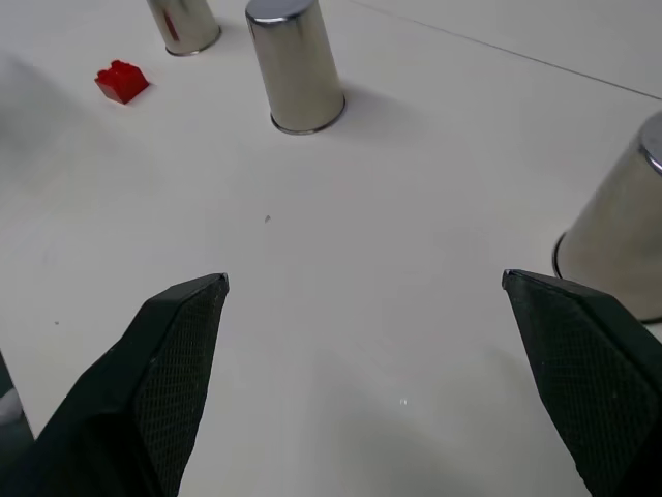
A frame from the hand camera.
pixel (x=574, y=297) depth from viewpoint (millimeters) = 76
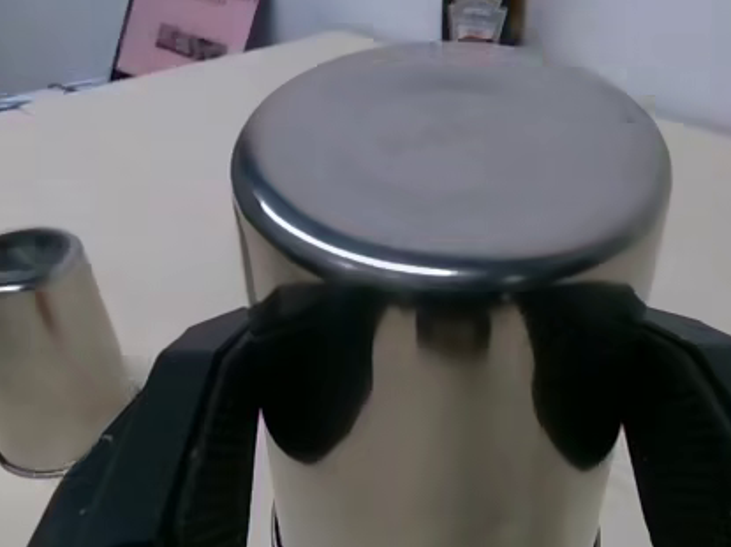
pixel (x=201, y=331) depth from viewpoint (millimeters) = 85
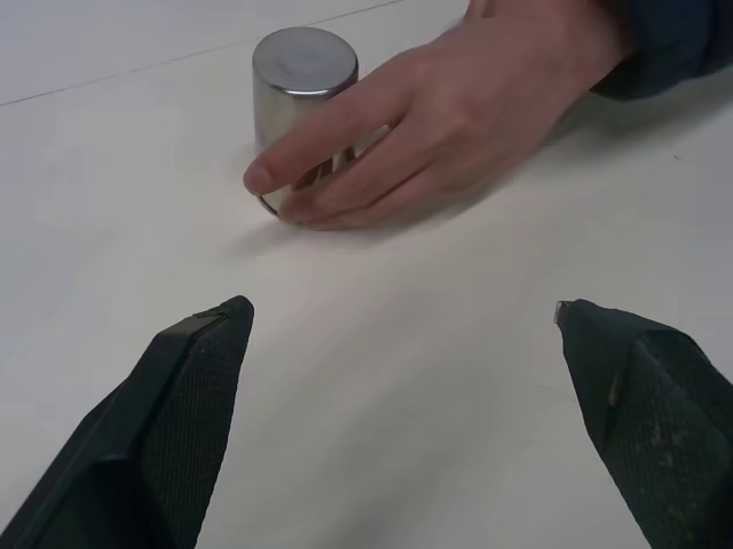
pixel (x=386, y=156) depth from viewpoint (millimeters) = 203
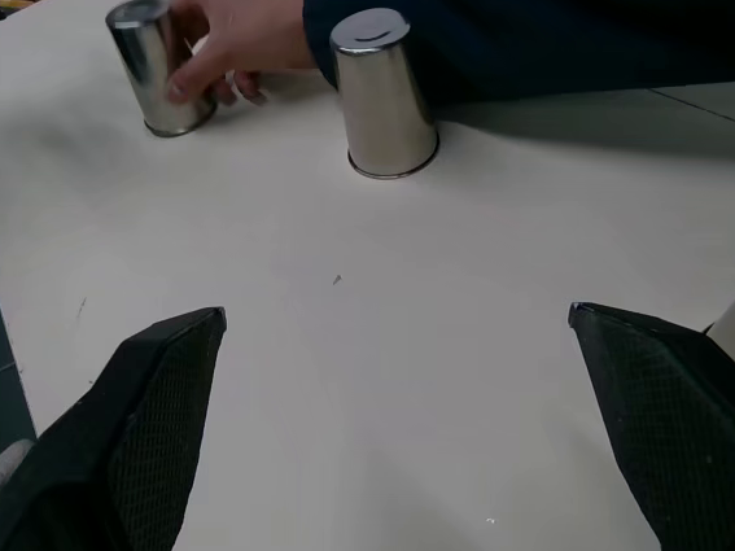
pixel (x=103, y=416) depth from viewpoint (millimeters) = 61
